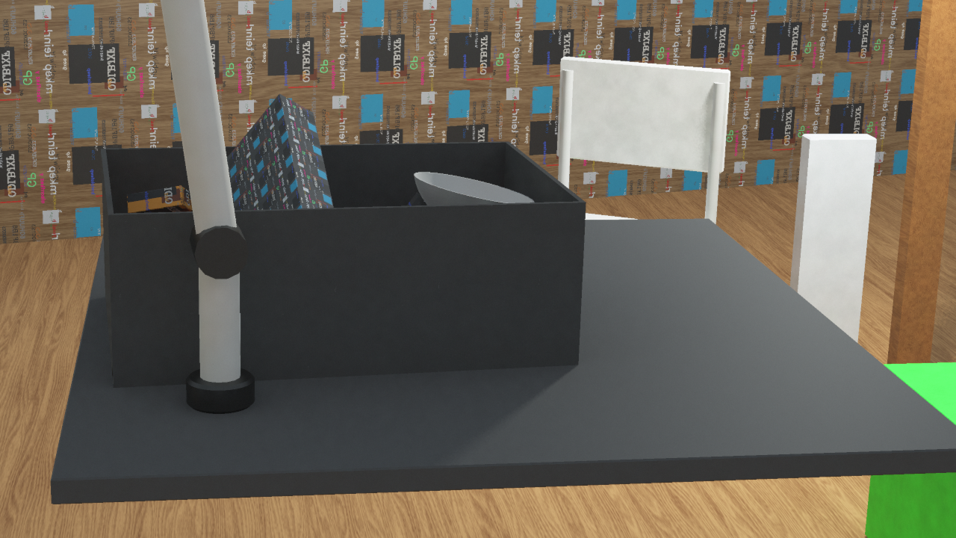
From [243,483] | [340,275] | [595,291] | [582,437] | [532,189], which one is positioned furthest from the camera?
[595,291]

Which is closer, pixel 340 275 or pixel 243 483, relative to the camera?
pixel 243 483

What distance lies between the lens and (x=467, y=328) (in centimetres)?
218.3

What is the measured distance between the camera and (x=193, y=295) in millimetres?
2088

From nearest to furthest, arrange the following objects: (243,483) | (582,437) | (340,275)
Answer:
(243,483), (582,437), (340,275)

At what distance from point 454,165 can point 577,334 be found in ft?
1.400

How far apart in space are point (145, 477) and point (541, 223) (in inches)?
24.55

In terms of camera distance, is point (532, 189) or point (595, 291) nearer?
point (532, 189)

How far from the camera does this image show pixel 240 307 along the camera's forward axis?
2.106m

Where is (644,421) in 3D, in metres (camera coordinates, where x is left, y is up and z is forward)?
(-0.201, -0.184, 2.035)

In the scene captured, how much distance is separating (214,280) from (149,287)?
126 mm

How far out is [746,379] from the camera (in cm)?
219.8

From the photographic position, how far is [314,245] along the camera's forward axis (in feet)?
6.912

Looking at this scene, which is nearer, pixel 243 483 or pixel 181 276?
pixel 243 483

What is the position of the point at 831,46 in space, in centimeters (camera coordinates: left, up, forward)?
(-141.2, 88.7, 676.6)

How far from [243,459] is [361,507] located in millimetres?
1742

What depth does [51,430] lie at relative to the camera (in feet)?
13.064

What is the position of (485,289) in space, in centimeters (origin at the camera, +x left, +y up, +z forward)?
(-0.9, -2.6, 217.5)

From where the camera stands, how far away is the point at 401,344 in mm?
2169

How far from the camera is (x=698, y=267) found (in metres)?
2.726

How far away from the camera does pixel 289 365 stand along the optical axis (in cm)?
214.1

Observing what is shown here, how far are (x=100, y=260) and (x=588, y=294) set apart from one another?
30.29 inches

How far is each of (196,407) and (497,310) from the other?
0.412 m
